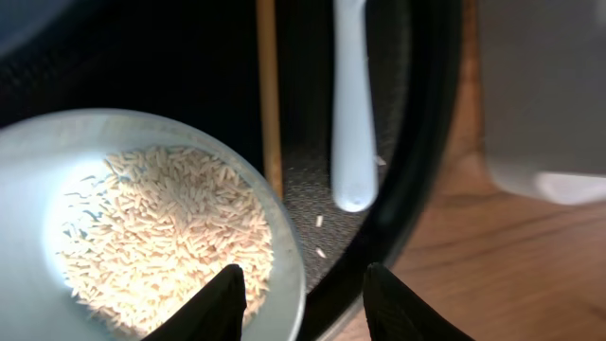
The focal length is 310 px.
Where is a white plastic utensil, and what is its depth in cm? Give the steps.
Location: (352, 167)
Opposite edges: (333, 106), (371, 106)
Size in pixels = 371 - 333 = 38 px
Actual size ~ 1.7 cm
Depth = focal length * actual size / size in pixels = 310 * 1.7 / 38 = 13.9 cm
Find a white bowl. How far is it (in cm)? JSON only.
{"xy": [34, 288], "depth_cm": 12.4}
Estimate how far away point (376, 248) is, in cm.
15.4
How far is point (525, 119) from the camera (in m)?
0.136
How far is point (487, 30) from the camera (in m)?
0.145
